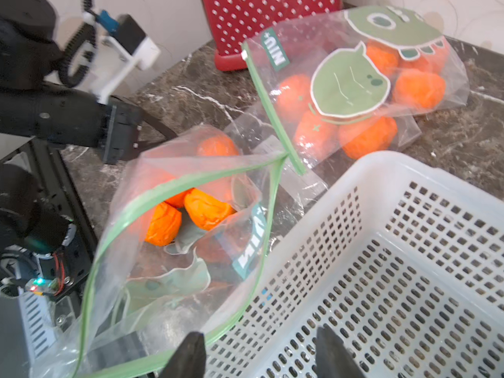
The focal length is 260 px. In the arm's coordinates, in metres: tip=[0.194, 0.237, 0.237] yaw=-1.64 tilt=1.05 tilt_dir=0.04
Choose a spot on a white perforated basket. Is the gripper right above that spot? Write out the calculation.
White perforated basket: at (490, 215)
Where the gripper would land: (299, 365)
Gap right in the picture ≈ 0.179 m
Gap up in the picture ≈ 0.102 m
Picture right, in the arm's axes = (cos(yaw), sin(yaw)) = (cos(-1.64), sin(-1.64)) = (-0.069, -0.998)
Picture up, in the arm's axes = (-sin(yaw), cos(yaw)) = (0.998, -0.069)
Move = gap right × picture right + gap up × picture up = 0.179 × (-0.069, -0.998) + 0.102 × (0.998, -0.069) = (0.089, -0.186) m
Goal = tip + move = (0.194, 0.237) + (0.089, -0.186) = (0.283, 0.051) m
Length of the move = √(0.089² + (-0.186)²) = 0.206 m
Lined up (within 0.02 m)? 0.206 ≥ 0.02, so no
